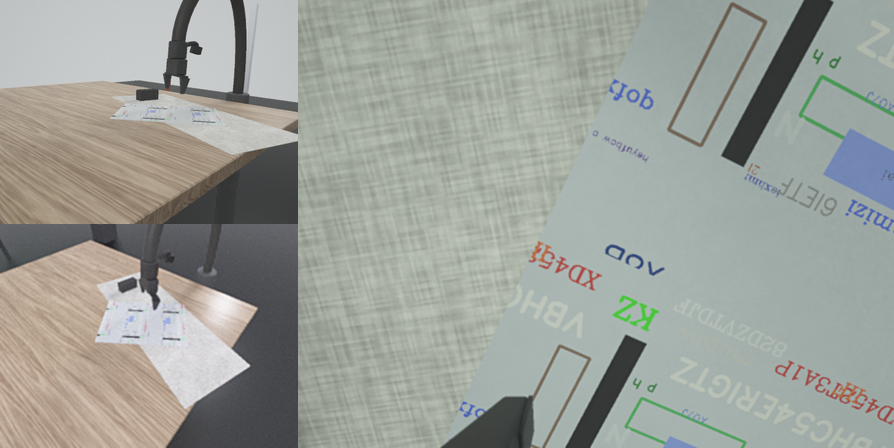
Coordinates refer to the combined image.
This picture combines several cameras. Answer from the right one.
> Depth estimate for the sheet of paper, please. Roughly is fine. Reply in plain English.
Estimated at 0.18m.
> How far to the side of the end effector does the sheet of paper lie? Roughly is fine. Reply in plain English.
Just about 0.03m to the right.
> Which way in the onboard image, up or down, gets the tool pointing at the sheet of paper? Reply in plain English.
The answer is up.
